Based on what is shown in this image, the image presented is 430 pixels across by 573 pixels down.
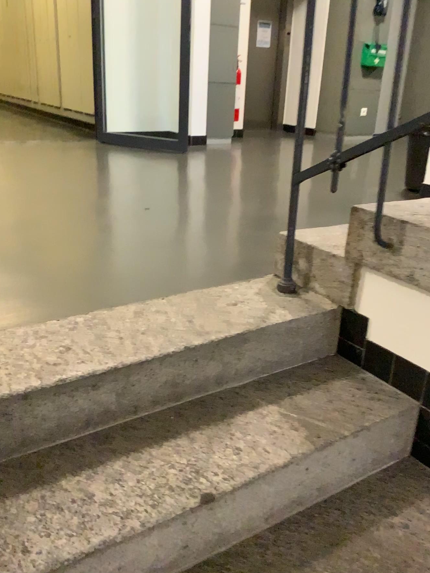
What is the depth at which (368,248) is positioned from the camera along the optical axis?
4.55 ft

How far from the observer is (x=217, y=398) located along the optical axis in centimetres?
133

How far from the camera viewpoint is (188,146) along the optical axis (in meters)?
4.66

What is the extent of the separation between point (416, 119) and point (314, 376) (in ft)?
2.38

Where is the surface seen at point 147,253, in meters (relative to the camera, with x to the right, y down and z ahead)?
(-0.25, -0.12, 1.89)

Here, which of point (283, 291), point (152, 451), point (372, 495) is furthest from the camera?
point (283, 291)

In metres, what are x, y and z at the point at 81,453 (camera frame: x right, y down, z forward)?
(-0.28, 0.36, 1.11)

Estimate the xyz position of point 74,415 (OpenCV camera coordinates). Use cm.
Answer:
(-31, 28, 115)

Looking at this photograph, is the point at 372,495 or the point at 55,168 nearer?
the point at 372,495

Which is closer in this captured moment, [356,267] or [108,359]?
[108,359]

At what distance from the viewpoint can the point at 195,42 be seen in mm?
4443

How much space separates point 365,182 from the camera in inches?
127

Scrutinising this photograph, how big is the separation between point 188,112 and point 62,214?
275 cm

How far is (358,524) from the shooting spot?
3.83 ft

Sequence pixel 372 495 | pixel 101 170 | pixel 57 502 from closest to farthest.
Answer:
pixel 57 502
pixel 372 495
pixel 101 170

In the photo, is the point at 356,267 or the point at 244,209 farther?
the point at 244,209

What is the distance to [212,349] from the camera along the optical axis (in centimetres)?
132

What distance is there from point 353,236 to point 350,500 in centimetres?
68

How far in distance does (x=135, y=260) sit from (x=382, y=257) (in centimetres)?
86

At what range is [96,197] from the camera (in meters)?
2.71

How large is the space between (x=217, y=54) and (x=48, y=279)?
3.87 metres

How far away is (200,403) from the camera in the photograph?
1.31 metres

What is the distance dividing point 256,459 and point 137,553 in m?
0.30
